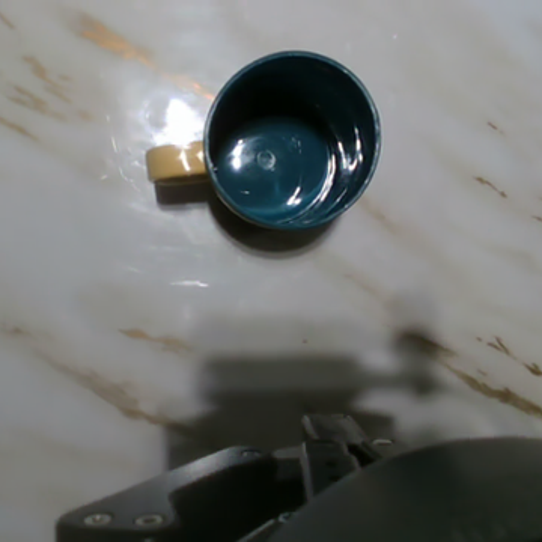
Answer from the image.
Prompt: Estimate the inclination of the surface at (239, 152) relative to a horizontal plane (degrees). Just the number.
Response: 5

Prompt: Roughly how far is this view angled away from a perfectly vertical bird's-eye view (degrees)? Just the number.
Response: 7

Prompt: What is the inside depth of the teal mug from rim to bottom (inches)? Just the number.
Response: 4.0

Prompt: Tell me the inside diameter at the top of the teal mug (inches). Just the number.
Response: 3.1

